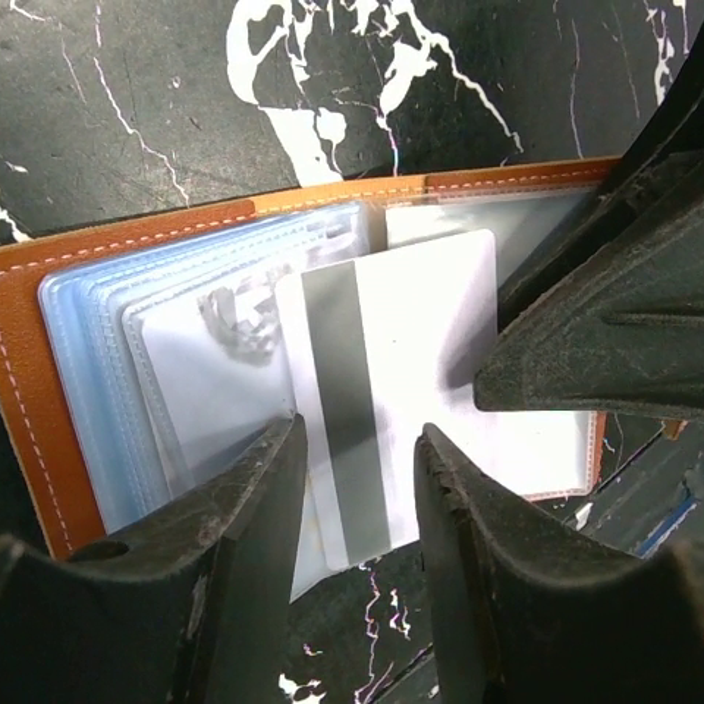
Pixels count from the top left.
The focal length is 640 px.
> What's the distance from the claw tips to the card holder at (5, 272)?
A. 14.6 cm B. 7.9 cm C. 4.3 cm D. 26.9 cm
B
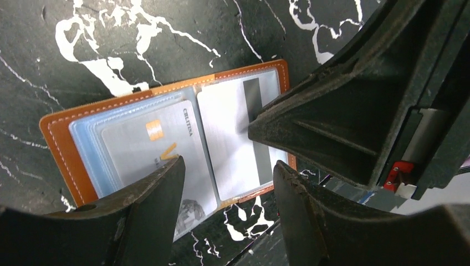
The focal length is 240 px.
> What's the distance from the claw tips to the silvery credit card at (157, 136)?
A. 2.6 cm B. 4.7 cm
B
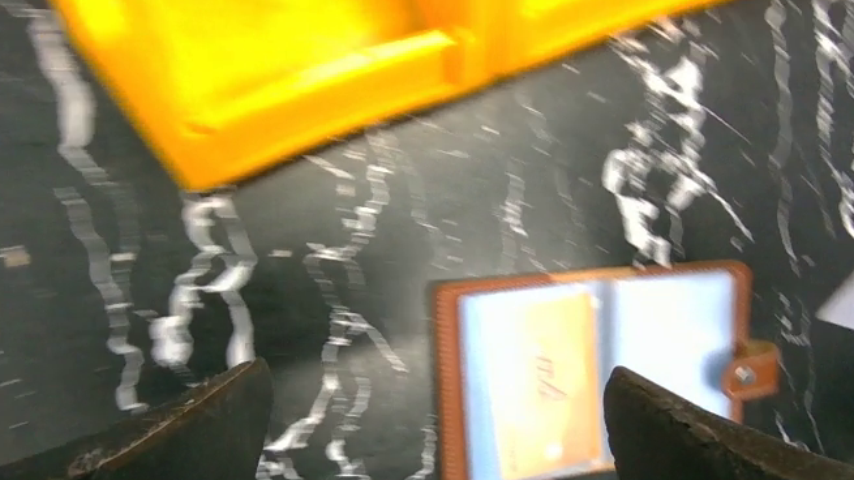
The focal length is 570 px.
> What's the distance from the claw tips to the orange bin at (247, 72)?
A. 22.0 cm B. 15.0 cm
B
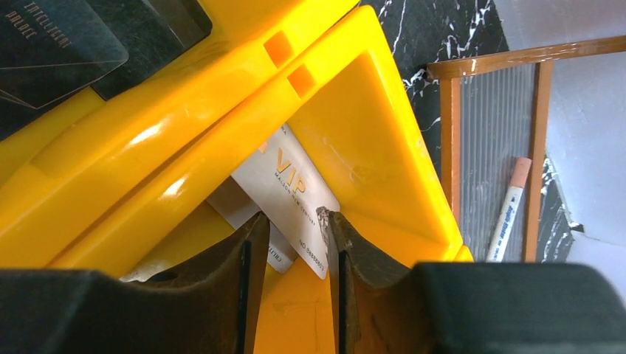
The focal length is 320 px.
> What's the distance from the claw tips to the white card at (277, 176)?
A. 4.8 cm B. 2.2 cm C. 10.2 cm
B
